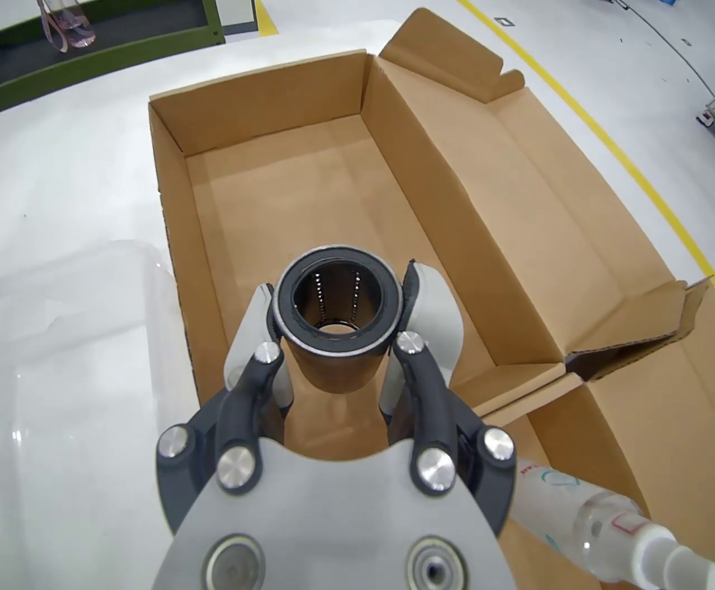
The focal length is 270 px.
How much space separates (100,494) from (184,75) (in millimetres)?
452

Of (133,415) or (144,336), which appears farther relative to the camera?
(144,336)

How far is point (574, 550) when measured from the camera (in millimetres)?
107

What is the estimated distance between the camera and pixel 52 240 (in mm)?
251

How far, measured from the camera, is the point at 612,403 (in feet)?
0.49

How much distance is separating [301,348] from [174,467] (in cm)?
4.8

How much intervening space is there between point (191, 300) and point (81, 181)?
0.24 metres

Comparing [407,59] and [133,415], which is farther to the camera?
[407,59]

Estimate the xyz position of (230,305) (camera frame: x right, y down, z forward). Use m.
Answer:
(-0.097, 0.018, 0.229)

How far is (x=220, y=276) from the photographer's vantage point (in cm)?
23.8

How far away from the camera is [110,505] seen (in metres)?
0.18

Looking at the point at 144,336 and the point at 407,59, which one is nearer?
the point at 144,336

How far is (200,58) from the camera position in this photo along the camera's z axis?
34.2 cm

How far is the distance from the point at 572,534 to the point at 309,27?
2.02m

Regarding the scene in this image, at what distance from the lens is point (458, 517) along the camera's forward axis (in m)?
0.05

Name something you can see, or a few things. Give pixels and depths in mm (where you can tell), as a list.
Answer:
- linear bearing [341, 366]
- small bottle [565, 497]: 122 mm

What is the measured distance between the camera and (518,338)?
0.19 meters

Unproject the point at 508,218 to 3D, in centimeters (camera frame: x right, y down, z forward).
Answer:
(12.9, -5.2, 20.2)
